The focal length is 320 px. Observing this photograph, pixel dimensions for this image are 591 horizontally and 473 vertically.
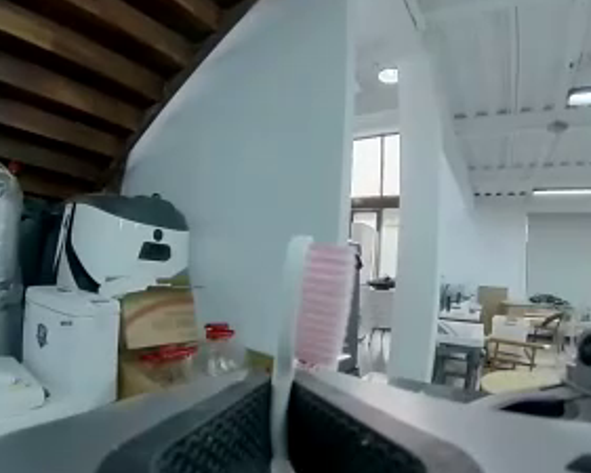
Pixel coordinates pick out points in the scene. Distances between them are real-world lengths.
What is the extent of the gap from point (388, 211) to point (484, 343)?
3.51 m

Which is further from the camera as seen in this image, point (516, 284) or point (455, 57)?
point (516, 284)

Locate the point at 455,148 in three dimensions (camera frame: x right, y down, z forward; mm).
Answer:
(1975, -1059, 3605)

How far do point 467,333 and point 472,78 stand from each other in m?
2.15

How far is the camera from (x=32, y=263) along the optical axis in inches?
55.68

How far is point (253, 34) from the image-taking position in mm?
1577

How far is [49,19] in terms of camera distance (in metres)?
1.11

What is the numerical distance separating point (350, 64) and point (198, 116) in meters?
0.94

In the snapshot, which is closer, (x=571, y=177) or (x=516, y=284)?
(x=571, y=177)

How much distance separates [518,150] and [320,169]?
392.1 cm

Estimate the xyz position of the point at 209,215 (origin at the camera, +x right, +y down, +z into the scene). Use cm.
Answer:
(-43.9, -10.5, 157.3)

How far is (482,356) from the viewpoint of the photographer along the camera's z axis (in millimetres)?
1795

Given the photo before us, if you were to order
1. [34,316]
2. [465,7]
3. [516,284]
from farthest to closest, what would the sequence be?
1. [516,284]
2. [465,7]
3. [34,316]

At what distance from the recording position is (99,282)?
3.556 feet

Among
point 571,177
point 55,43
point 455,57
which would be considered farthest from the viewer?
point 571,177

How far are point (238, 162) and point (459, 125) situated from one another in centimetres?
291.2

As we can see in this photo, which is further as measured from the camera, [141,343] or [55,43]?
[55,43]

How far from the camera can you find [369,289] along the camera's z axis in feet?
12.59

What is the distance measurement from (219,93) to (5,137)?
1412mm

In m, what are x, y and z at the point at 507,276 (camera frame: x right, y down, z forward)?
(3.978, 0.795, 5.406)

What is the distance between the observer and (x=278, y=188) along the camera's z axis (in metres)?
1.36

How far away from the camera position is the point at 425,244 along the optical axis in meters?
1.80

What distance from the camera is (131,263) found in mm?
1183
